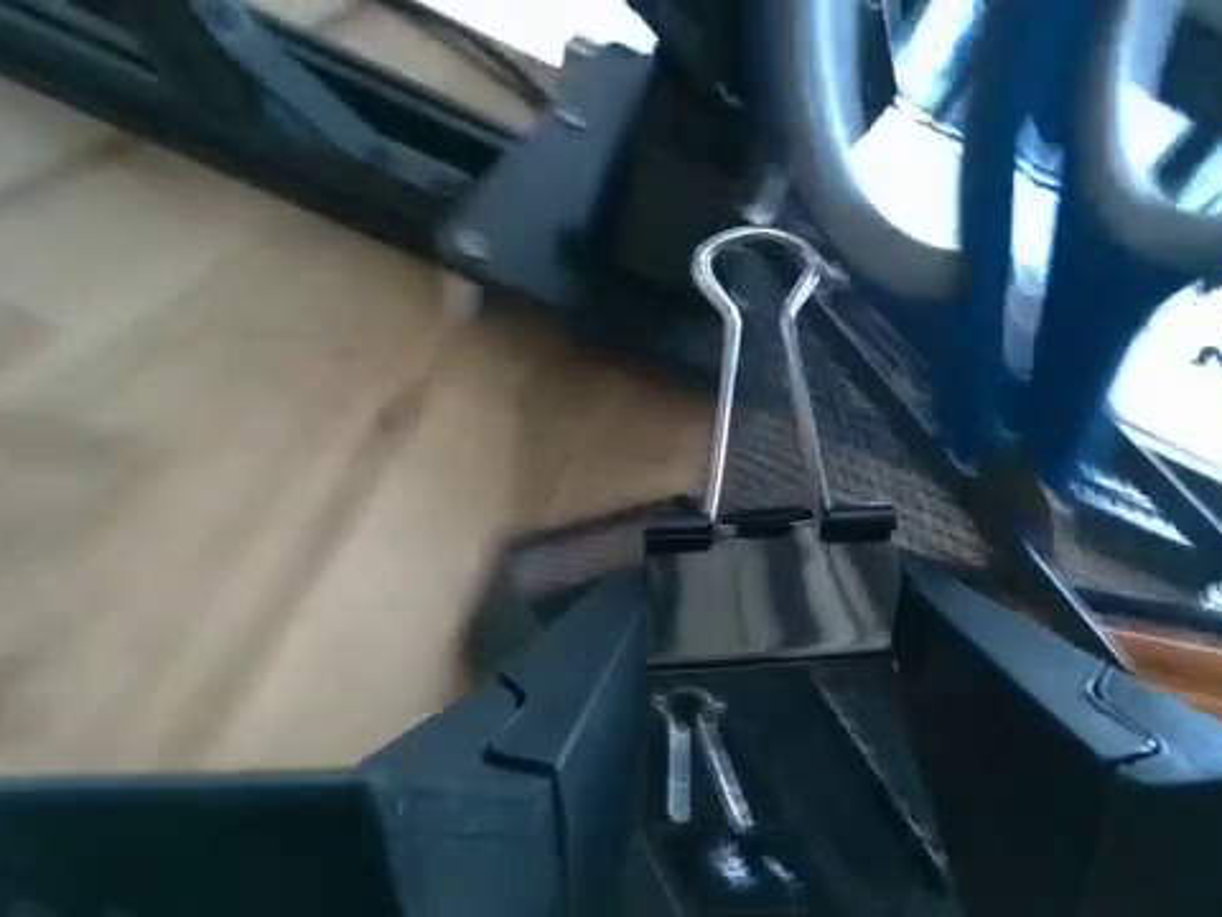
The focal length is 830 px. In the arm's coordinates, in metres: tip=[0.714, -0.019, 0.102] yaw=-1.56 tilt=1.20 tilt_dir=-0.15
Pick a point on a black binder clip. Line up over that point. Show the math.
Black binder clip: at (770, 592)
Going straight down, the gripper lands at: (782, 599)
Error right in the picture ≈ -0.003 m
Error up in the picture ≈ -0.001 m
Picture right, in the arm's axes = (cos(yaw), sin(yaw)) = (cos(-1.56), sin(-1.56)) = (0.011, -1.000)
Picture up, in the arm's axes = (-sin(yaw), cos(yaw)) = (1.000, 0.011)
Move = error right * picture right + error up * picture up = -0.003 * (0.011, -1.000) + (-0.001) * (1.000, 0.011) = (-0.001, 0.003) m
Goal = tip + move = (0.714, -0.019) + (-0.001, 0.003) = (0.713, -0.016) m
Length of the move = sqrt((-0.001)^2 + 0.003^2) = 0.003 m
Lined up to begin with (within 0.02 m)? 0.003 < 0.02, so yes
